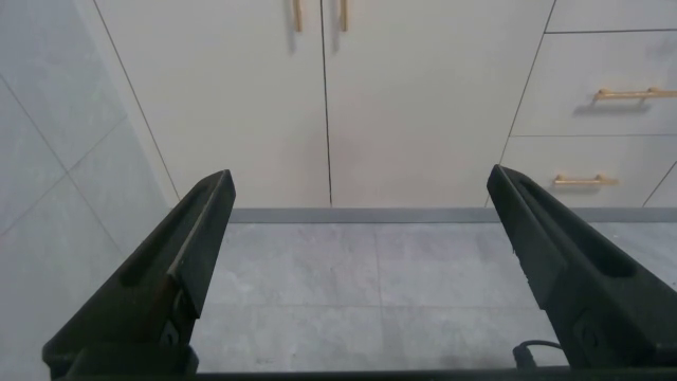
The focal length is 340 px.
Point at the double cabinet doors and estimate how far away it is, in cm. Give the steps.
Location: (317, 85)
Edges: (140, 103), (517, 103)
Apparent size = 517 - 140 = 377 px
Physical size ≈ 80.2 cm
Distance from the camera = focal length × physical size / apparent size = 340 × 80.2 / 377 = 72.3 cm
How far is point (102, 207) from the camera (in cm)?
66.1
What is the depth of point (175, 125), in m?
0.754
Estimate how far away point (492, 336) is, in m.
0.759
